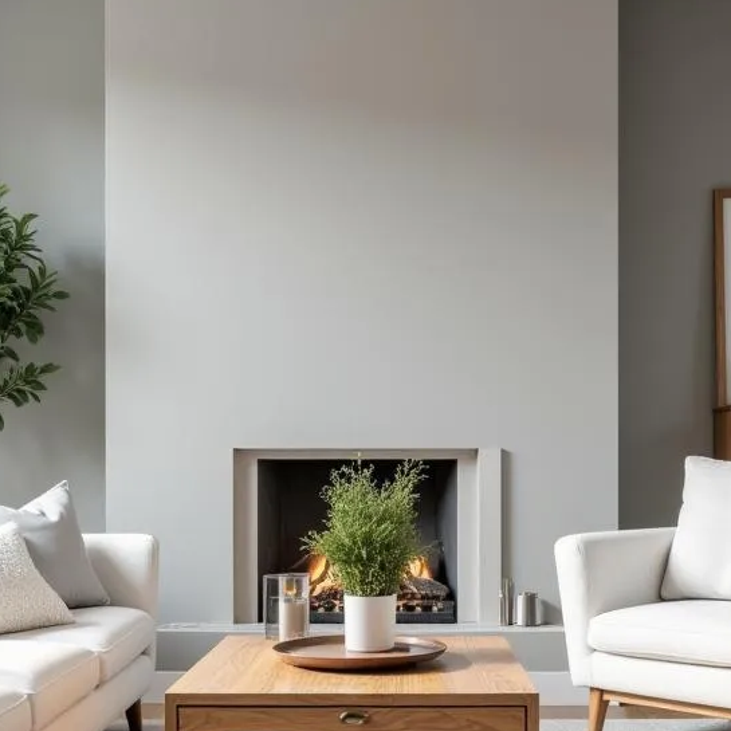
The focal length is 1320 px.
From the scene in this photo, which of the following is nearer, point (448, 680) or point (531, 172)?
point (448, 680)

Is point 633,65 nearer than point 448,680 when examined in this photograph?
No

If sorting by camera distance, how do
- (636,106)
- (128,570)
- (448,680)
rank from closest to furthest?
(448,680), (128,570), (636,106)

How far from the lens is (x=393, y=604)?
328 cm

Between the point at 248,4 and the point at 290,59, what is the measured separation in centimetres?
26

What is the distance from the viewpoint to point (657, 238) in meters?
5.32

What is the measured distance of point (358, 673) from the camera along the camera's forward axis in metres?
3.10

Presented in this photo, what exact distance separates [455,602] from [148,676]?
1282 mm

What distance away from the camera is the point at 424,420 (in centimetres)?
490

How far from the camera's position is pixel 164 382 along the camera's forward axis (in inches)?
193

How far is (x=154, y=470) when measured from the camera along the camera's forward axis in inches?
193

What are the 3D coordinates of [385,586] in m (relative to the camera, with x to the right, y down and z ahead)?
(0.05, 0.54, 3.23)

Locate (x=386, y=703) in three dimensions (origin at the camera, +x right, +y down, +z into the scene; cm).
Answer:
(5, 74, 284)

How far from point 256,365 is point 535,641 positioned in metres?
1.44

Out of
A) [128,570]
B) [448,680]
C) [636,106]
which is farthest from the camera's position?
[636,106]

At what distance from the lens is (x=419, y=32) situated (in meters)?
4.96

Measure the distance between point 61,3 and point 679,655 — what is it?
3.51m

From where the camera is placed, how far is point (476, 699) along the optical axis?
282 cm

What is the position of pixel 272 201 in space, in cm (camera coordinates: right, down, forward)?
(-34, -60, 493)

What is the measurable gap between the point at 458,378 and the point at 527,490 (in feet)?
1.59

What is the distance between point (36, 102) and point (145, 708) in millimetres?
2445

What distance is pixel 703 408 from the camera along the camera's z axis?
5270mm

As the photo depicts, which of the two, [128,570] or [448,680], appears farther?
[128,570]
